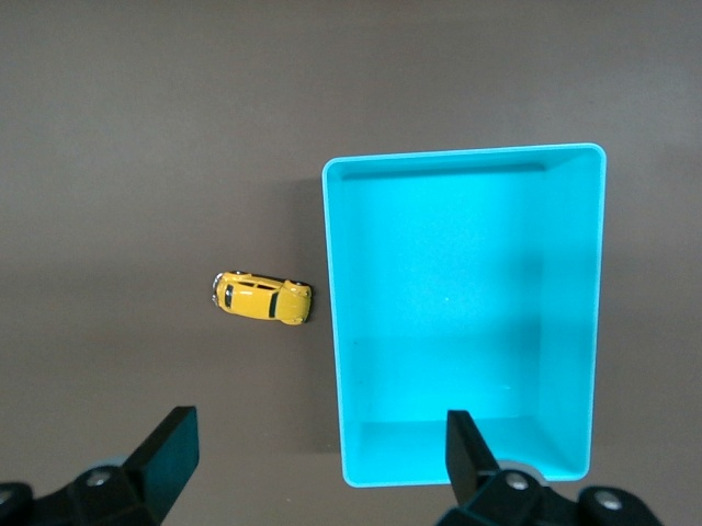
Q: Relative to the yellow beetle car, is a leftward gripper move in the camera view a move away from or toward it?
A: toward
Q: Which sideways direction, left or right, would bring the gripper nearer to the yellow beetle car as the camera sees it?
A: left
